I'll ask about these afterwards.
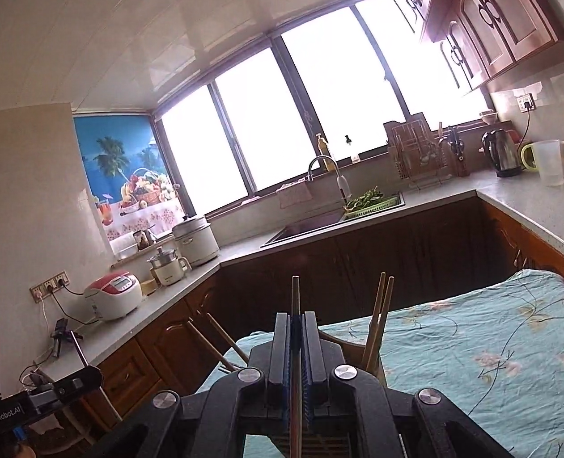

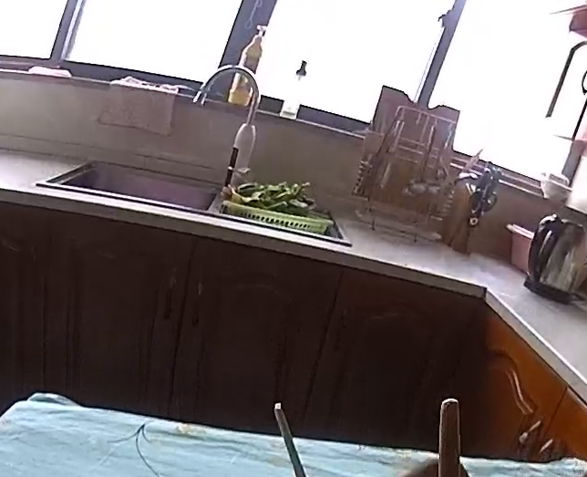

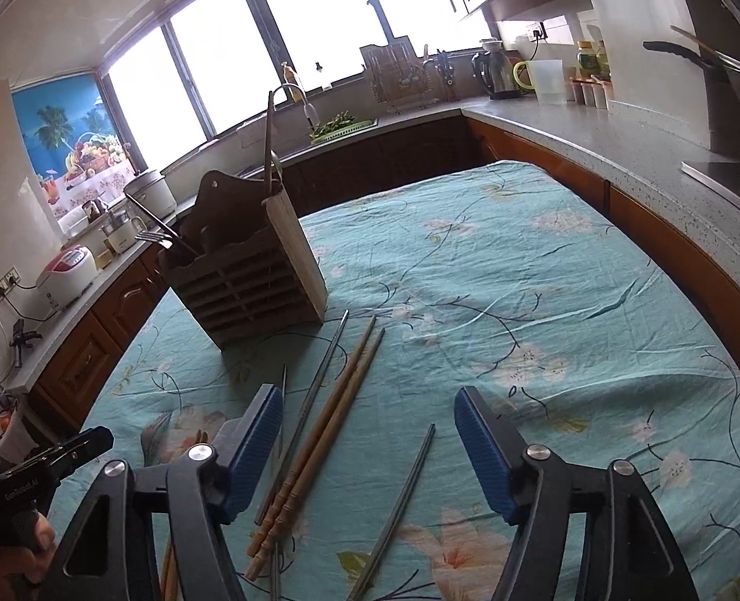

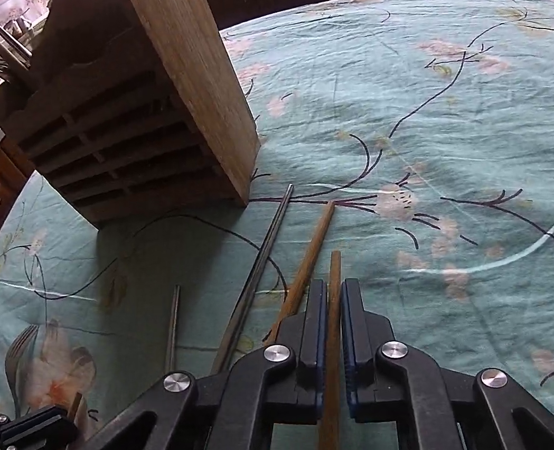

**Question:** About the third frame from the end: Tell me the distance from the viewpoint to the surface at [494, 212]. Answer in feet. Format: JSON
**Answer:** {"estimate_ft": 5.9}

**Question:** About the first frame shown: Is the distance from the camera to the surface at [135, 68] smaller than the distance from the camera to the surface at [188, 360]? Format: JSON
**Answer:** {"estimate": false}

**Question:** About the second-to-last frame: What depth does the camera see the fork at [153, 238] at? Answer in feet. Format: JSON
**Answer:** {"estimate_ft": 1.0}

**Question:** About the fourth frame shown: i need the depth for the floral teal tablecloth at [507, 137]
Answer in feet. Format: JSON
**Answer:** {"estimate_ft": 0.5}

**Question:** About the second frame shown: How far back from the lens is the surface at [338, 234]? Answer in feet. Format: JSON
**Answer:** {"estimate_ft": 4.7}

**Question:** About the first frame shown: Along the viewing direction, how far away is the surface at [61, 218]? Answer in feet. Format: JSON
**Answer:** {"estimate_ft": 4.1}

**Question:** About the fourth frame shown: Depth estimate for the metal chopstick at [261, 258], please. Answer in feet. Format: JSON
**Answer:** {"estimate_ft": 0.5}

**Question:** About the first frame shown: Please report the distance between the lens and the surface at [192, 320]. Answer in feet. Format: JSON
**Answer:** {"estimate_ft": 4.2}

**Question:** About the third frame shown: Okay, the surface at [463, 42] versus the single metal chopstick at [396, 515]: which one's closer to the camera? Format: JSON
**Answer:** {"estimate": "single metal chopstick at [396, 515]"}

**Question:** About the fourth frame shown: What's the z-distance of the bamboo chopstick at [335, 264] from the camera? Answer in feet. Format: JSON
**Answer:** {"estimate_ft": 0.5}

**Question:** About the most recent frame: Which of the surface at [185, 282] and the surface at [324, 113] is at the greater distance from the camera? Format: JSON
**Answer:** {"estimate": "surface at [324, 113]"}

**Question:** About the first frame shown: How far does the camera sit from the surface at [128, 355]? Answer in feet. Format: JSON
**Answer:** {"estimate_ft": 3.0}

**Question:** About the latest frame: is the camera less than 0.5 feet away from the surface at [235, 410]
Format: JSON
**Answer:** {"estimate": true}

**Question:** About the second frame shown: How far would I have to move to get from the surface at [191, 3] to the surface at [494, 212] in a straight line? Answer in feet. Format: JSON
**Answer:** {"estimate_ft": 4.2}

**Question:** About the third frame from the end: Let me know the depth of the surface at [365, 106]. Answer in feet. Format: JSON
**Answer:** {"estimate_ft": 6.4}

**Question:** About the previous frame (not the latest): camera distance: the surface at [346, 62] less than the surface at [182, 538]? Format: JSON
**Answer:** {"estimate": false}

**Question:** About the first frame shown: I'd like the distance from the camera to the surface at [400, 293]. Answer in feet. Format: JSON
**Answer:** {"estimate_ft": 4.1}

